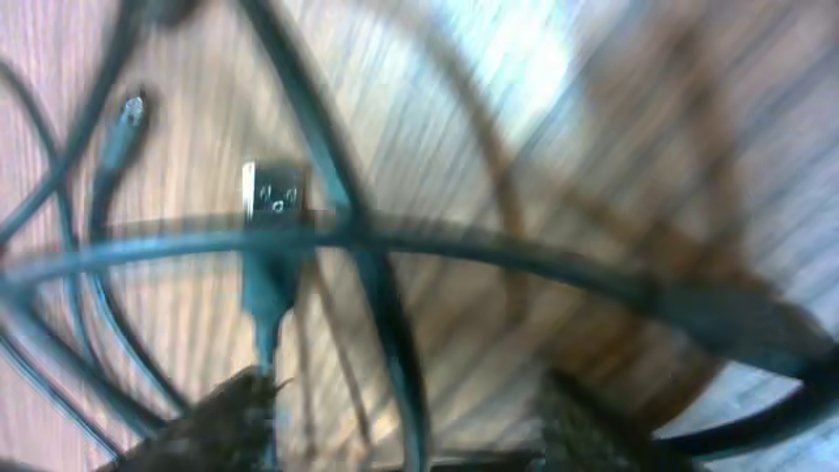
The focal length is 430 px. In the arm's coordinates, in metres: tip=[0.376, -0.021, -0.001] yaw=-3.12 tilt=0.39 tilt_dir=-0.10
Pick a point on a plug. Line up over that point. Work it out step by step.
Plug: at (274, 198)
Going straight down, the gripper lands at: (435, 355)
Offset right in the image ≈ -0.045 m
Offset up in the image ≈ 0.035 m
Image right, in the arm's axes = (cos(yaw), sin(yaw)) = (cos(-3.12), sin(-3.12)) = (-1.000, -0.022)
Image up, in the arm's axes = (-sin(yaw), cos(yaw)) = (0.022, -1.000)
Move = offset right * image right + offset up * image up = -0.045 * (-1.000, -0.022) + 0.035 * (0.022, -1.000) = (0.046, -0.034) m
New position = tip + move = (0.376, -0.021) + (0.046, -0.034) = (0.422, -0.055) m
Distance to move = sqrt(0.046^2 + (-0.034)^2) = 0.057 m
Lined up to begin with (within 0.02 m)? 0.057 >= 0.02, so no
